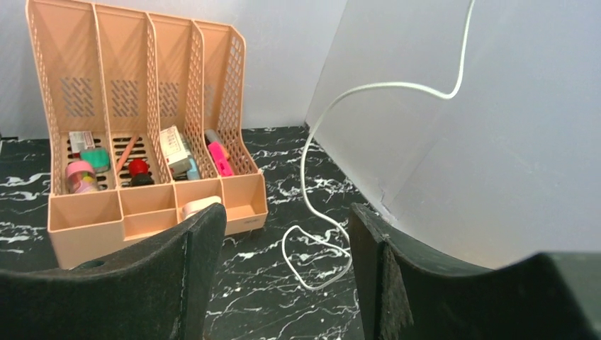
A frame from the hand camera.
Out of point <173, 282> and point <232, 34>, closest to the camera is point <173, 282>.
Out of point <448, 32> and point <289, 326>, closest to the camera is point <289, 326>.
Out of point <297, 59> and point <336, 241>, closest to the camera is point <336, 241>.
From the lens, point <59, 132> is about 60.6 cm away.
